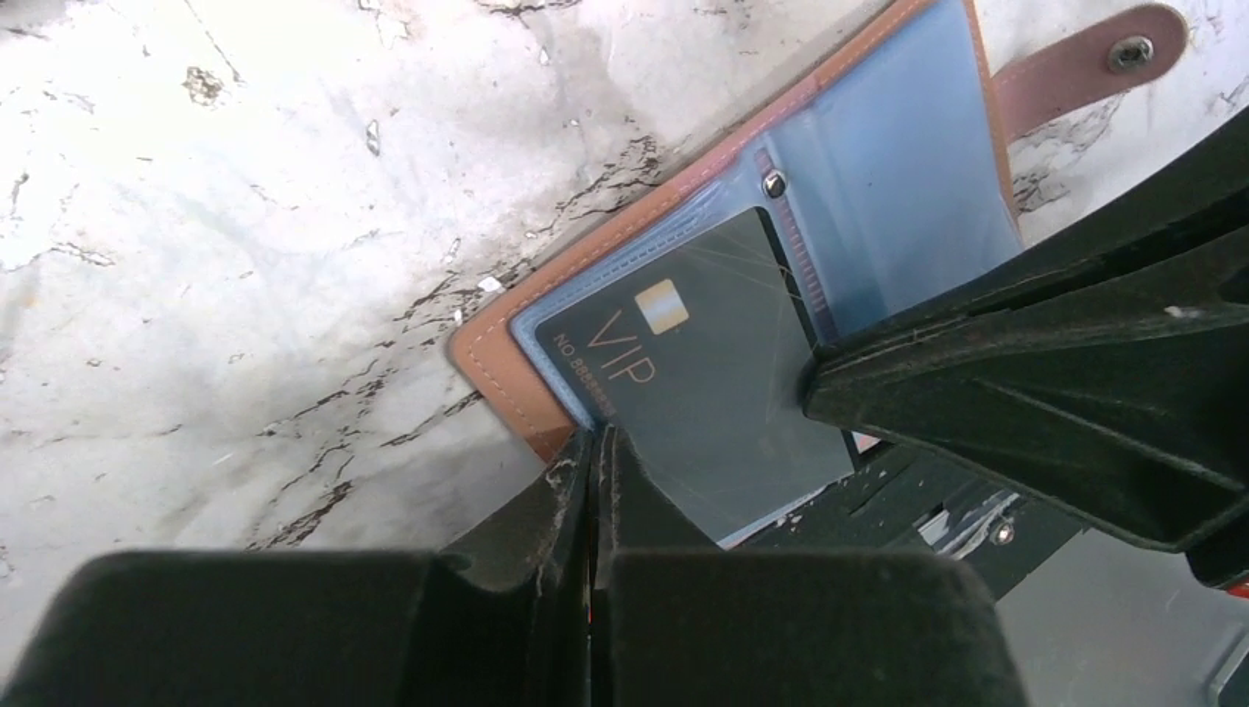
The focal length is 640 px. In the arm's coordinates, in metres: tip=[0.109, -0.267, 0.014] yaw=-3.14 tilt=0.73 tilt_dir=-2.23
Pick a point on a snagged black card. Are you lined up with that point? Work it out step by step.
Snagged black card: pixel (678, 349)
Where the gripper would land if lowered vertically: (588, 432)
Gap right in the picture ≈ 0.018 m
Gap up in the picture ≈ 0.021 m
Picture right, in the arm's axes = (cos(yaw), sin(yaw)) = (cos(-3.14), sin(-3.14)) = (-1.000, -0.002)
Picture up, in the arm's axes = (-sin(yaw), cos(yaw)) = (0.002, -1.000)
Move = gap right × picture right + gap up × picture up = 0.018 × (-1.000, -0.002) + 0.021 × (0.002, -1.000) = (-0.018, -0.021) m
New position = tip + move = (0.109, -0.267) + (-0.018, -0.021) = (0.091, -0.288) m
Distance to move = √((-0.018)² + (-0.021)²) = 0.028 m
Lined up (within 0.02 m)? 0.028 ≥ 0.02, so no
